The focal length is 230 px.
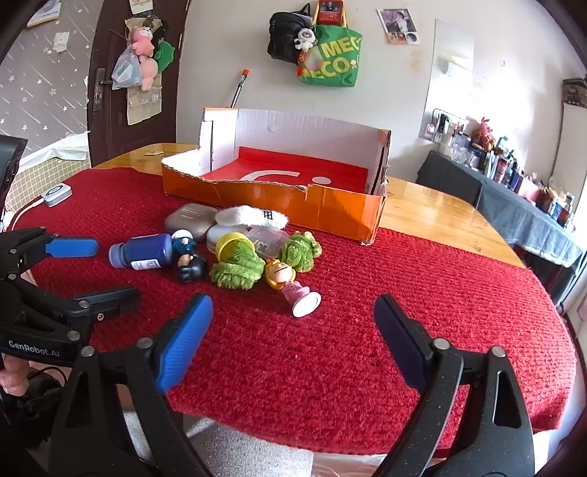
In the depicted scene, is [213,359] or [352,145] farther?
[352,145]

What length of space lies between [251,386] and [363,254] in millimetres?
156

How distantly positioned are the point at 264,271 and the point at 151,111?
64.13 inches

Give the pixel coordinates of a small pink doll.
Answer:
(290, 286)

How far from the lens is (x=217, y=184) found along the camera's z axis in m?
0.22

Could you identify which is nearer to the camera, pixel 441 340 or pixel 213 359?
pixel 441 340

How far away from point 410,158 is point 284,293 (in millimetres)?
1427

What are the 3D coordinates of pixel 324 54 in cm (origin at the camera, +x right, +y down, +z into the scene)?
(18.4, -101.7, 97.2)

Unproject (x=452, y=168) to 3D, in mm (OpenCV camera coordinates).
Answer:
(788, -323, 870)

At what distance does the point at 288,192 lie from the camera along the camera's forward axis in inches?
8.06

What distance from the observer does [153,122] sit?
49.95 inches

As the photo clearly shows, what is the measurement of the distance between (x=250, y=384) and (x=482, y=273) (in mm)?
273

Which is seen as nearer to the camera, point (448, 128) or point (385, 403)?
point (385, 403)

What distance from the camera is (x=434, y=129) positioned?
3.560ft

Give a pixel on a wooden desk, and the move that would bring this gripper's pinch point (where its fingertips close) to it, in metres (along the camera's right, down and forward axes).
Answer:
[440,217], offset (0.262, -0.068, 0.208)

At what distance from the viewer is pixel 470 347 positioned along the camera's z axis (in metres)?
0.12

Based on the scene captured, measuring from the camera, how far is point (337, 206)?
205 millimetres

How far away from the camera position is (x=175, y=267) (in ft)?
0.54

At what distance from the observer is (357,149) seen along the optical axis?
0.36m
